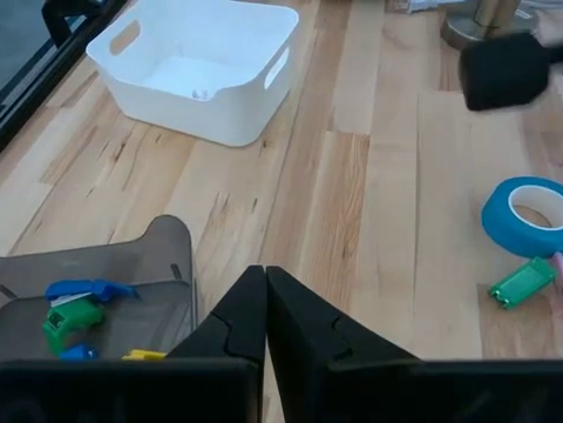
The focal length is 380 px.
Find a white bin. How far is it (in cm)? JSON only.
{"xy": [198, 76], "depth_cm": 46.8}
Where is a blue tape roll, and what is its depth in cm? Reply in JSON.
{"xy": [529, 240], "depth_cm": 27.5}
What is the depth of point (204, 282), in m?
0.311
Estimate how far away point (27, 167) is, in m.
0.419
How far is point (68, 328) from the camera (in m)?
0.269
